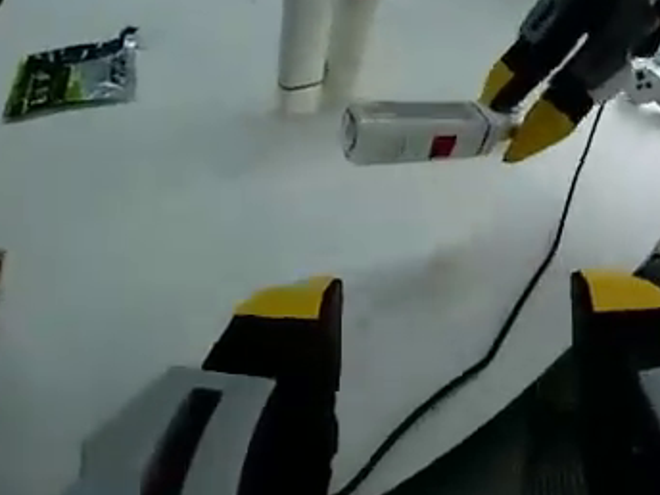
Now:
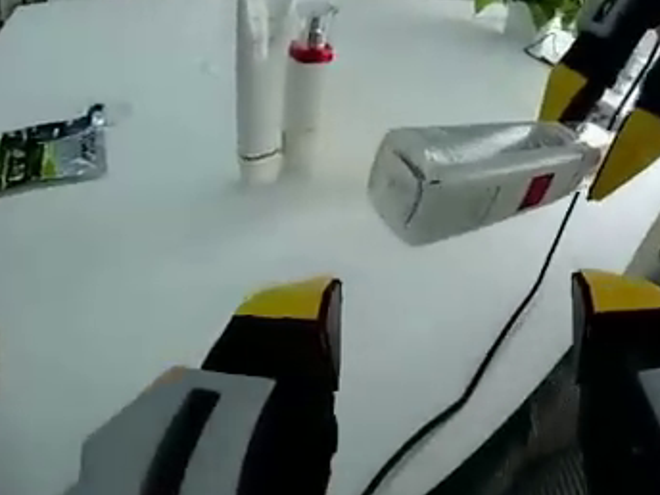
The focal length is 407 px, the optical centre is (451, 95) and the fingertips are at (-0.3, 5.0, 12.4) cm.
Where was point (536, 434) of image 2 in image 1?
[560, 401]
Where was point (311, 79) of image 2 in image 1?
[359, 14]
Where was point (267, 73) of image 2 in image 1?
[315, 3]
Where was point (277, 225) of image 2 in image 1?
[312, 156]
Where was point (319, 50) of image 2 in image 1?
out of view
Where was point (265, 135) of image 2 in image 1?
[308, 65]
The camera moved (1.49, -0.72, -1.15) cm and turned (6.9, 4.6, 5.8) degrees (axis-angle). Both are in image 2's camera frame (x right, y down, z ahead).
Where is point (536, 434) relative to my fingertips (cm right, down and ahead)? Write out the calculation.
Same point in image 1: (560, 401)
Lens distortion: too large to triangulate
Estimated depth ~ 18.5 cm
Right of the camera ~ 5.4 cm
Down from the camera ~ 21.4 cm
Offset = (right, down, depth) - fingertips = (5.4, 21.4, 18.5) - (-0.3, 5.0, 12.4) = (5.7, 16.4, 6.1) cm
If I closed now, would that point be between the fingertips? no
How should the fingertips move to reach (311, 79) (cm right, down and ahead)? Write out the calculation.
Same point in image 1: (359, 14)
Lens distortion: too large to triangulate
Estimated depth ~ 34.9 cm
Right of the camera ~ -12.5 cm
Down from the camera ~ -1.4 cm
Offset = (right, down, depth) - fingertips = (-12.5, -1.4, 34.9) - (-0.3, 5.0, 12.4) = (-12.2, -6.4, 22.5) cm
If I closed now, would that point be between the fingertips? no
